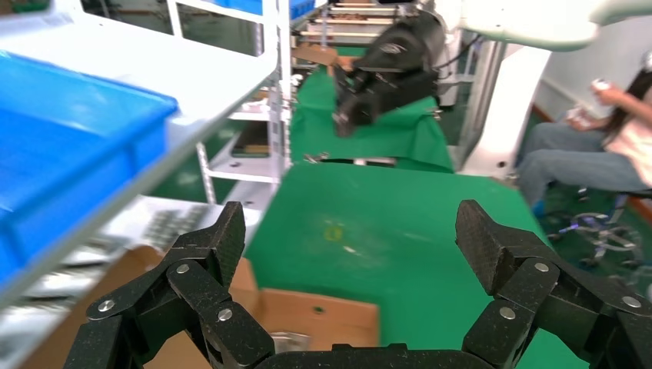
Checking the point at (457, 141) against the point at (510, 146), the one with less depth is the point at (510, 146).
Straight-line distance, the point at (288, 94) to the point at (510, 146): 1.2 m.
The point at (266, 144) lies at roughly 1.8 m from the camera.
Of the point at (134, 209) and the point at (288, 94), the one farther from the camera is the point at (288, 94).
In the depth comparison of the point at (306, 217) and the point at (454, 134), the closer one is the point at (306, 217).
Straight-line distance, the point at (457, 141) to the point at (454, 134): 0.1 m.
